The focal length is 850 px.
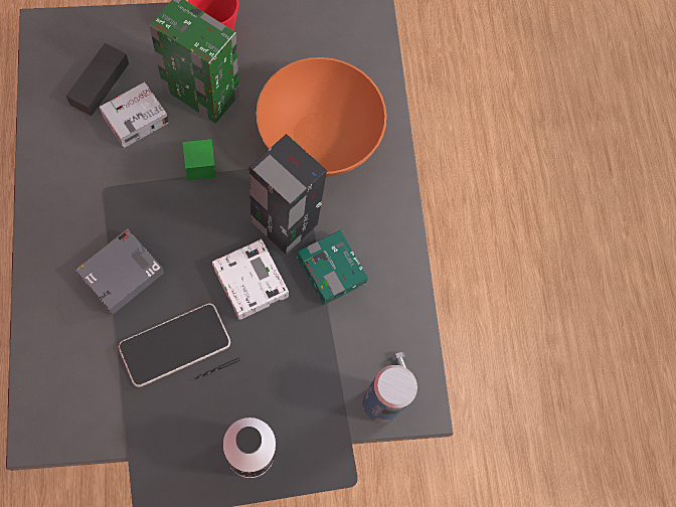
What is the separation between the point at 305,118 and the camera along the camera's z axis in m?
1.295

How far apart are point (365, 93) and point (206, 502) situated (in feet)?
2.046

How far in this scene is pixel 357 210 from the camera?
1258 millimetres

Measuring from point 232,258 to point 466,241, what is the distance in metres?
0.894

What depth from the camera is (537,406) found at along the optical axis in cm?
185.4

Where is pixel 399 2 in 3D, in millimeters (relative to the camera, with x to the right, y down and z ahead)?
(156, -633, 2163)

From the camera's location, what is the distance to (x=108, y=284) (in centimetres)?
115.9

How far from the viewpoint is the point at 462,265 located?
1946 mm

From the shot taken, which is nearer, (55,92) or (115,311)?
(115,311)

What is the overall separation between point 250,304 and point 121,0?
1239 millimetres

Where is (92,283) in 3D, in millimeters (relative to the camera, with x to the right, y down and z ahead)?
(-337, 41, 1157)

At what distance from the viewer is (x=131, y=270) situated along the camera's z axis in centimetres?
116.8

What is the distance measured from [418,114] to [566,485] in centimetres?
90.4

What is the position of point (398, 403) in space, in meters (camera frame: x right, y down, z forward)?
(0.073, 0.182, 1.035)

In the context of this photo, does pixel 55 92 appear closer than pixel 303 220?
No

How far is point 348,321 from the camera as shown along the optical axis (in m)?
1.202

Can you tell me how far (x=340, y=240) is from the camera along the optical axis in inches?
47.57

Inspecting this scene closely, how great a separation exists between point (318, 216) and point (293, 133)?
0.503ft

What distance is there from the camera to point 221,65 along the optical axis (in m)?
1.170

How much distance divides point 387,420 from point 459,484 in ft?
2.348
